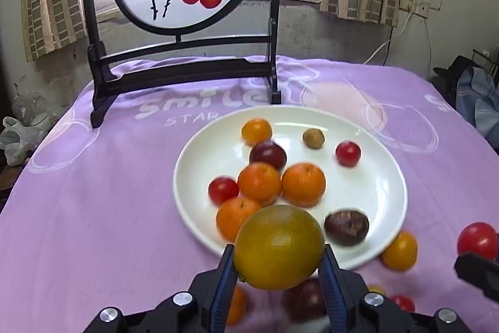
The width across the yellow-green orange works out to 3.9 centimeters.
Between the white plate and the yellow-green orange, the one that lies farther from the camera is the white plate.
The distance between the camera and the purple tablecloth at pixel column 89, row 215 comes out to 23.6 centimeters.
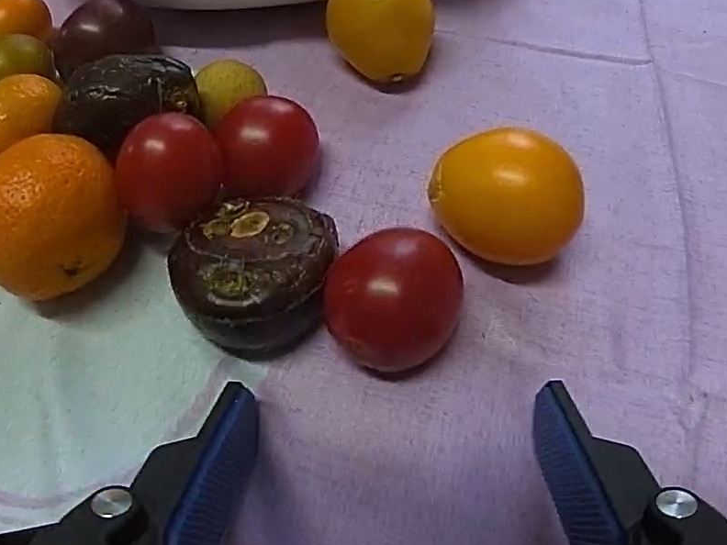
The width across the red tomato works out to 3.1 centimeters.
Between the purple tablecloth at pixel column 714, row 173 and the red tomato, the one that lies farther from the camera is the purple tablecloth.
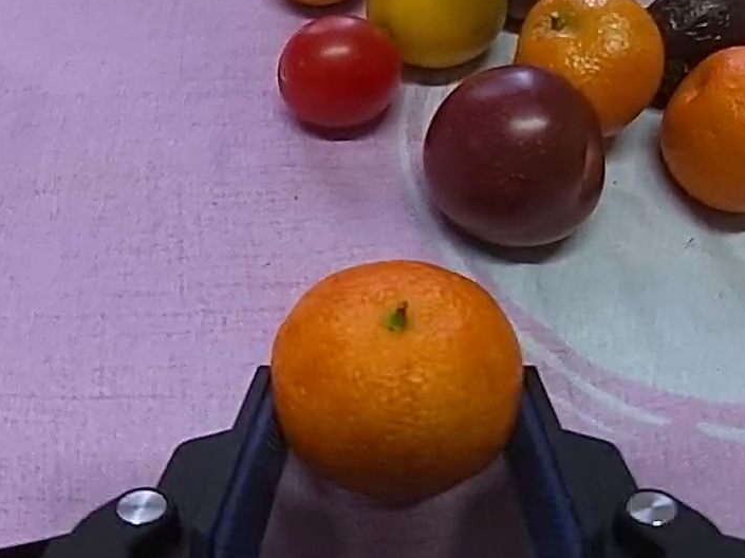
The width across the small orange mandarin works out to 4.2 centimeters.
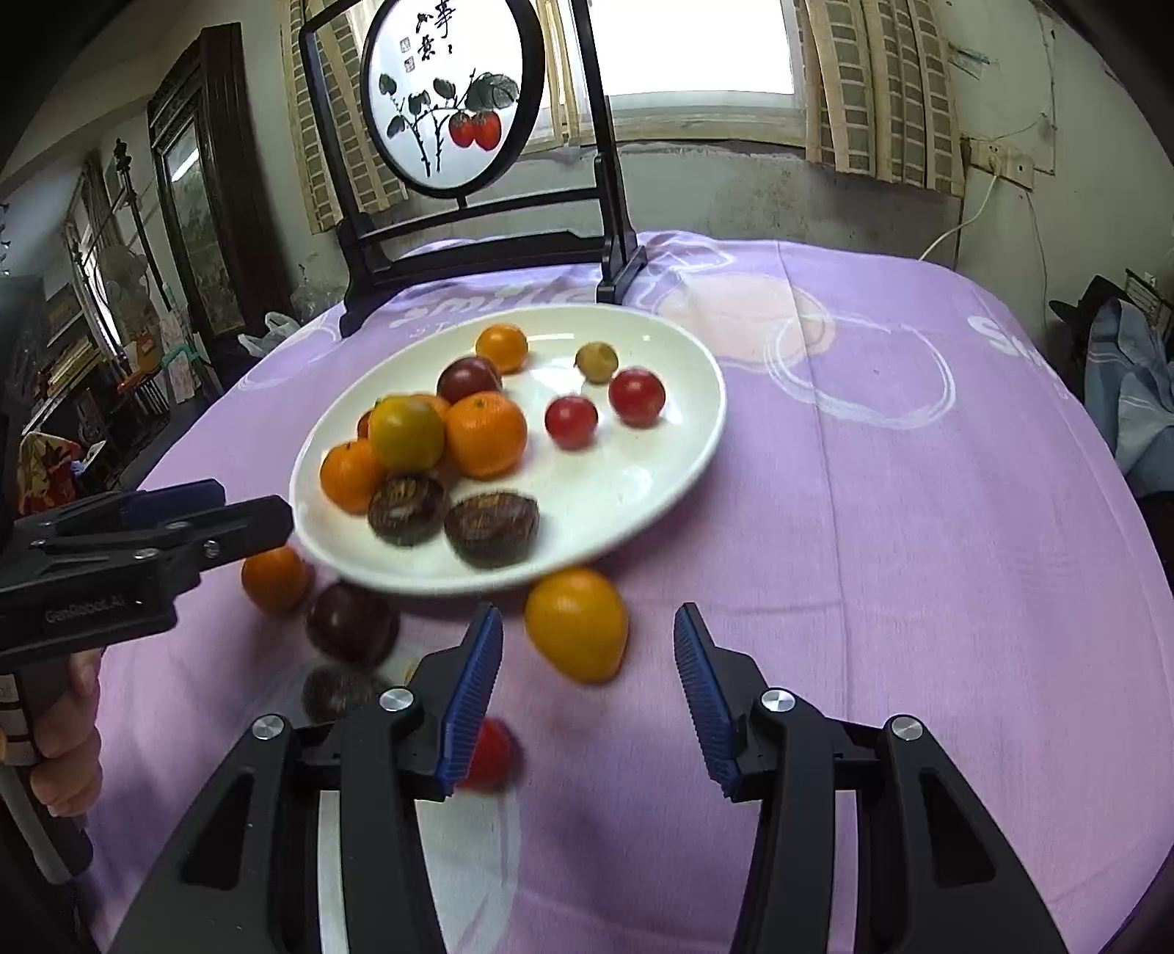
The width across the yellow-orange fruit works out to 4.2 centimeters.
